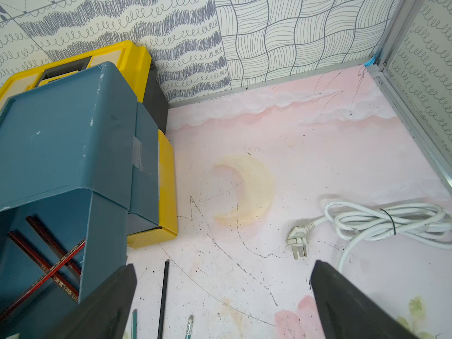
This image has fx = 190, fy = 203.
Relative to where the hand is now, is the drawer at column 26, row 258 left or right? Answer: left
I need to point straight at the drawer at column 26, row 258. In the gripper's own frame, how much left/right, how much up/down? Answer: left: 24.9 cm / down: 11.7 cm
